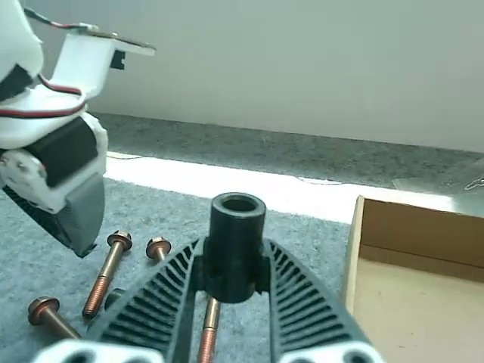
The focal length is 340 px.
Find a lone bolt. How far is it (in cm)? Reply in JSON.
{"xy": [206, 333], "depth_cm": 22.2}
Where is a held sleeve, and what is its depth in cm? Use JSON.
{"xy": [236, 227], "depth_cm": 10.9}
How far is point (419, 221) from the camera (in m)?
0.264
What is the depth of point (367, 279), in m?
0.263
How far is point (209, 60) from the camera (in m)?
0.457
